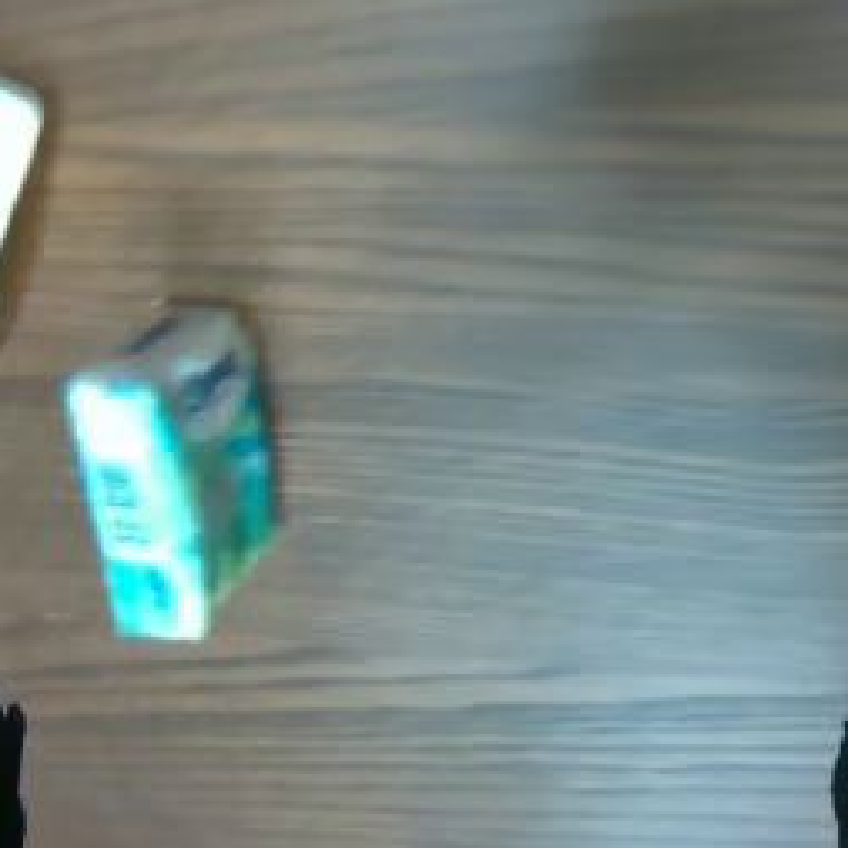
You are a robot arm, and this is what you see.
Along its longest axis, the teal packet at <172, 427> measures 7.8 cm.
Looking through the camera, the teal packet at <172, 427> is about 25.9 cm away.
